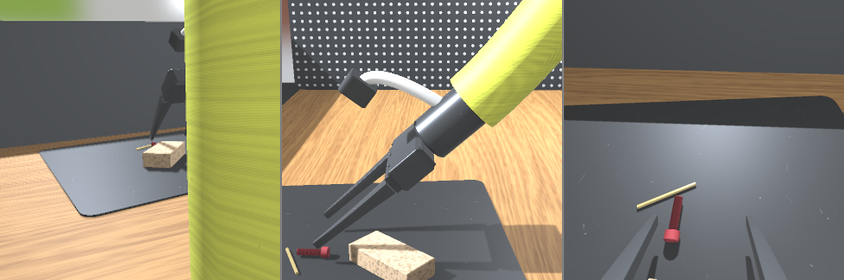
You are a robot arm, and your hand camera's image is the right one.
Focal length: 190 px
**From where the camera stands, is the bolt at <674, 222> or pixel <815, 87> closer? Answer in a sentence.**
Looking at the bolt at <674, 222> and pixel <815, 87>, what sits nearer the lens is the bolt at <674, 222>.

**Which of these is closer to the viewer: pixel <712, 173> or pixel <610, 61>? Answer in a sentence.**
Between pixel <712, 173> and pixel <610, 61>, the one that comes first in depth is pixel <712, 173>.

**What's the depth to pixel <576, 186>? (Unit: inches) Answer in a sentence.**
Pixel <576, 186> lies at roughly 7.7 inches from the camera.

